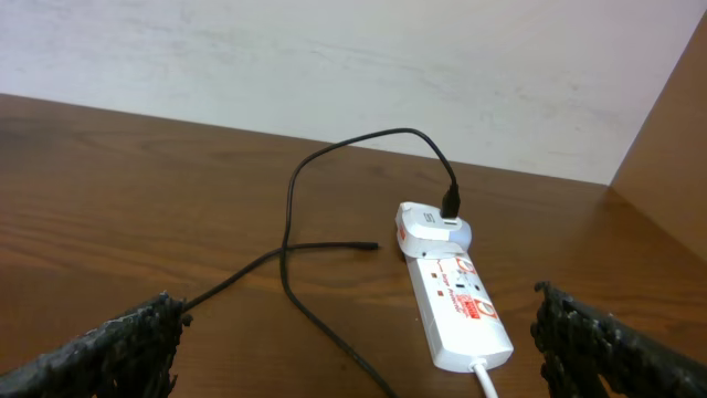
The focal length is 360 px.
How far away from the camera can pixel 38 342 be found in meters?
0.244

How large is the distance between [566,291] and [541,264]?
0.138 ft

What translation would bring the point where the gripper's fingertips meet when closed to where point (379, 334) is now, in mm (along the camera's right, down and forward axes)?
(25, 78, 201)

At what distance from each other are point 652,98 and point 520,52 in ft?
0.826

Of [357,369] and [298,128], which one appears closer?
[357,369]

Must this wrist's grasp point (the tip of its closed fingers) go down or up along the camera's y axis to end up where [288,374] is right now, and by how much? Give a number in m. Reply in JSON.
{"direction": "down", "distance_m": 0.090}

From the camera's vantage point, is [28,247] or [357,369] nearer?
[357,369]

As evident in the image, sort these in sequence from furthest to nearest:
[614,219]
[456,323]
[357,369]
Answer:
[614,219] > [456,323] > [357,369]

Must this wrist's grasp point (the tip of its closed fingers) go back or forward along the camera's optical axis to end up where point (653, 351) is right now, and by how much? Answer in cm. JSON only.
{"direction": "back", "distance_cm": 3.2}

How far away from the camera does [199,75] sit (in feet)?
1.819

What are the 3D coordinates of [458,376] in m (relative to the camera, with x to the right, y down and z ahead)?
(0.083, 0.136, 0.271)

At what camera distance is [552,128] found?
622 mm

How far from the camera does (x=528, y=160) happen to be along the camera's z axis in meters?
0.652

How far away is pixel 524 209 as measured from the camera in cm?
53.1

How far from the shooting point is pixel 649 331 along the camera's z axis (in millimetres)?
352

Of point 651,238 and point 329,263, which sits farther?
point 651,238

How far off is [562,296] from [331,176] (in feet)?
1.454

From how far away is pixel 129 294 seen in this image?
28.8 centimetres

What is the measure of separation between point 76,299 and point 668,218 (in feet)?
2.521

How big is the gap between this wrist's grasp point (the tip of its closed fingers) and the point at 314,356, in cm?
19.5

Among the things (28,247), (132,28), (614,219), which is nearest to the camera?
(28,247)

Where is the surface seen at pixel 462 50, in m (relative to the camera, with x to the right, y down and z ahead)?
(0.174, -0.228, 0.554)

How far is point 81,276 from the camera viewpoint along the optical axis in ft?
0.971

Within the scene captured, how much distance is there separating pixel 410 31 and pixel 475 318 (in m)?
0.428

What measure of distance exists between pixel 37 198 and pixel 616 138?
85.2 cm

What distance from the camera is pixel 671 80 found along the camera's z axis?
0.574 metres

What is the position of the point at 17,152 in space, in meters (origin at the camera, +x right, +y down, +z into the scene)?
(-0.412, -0.056, 0.439)
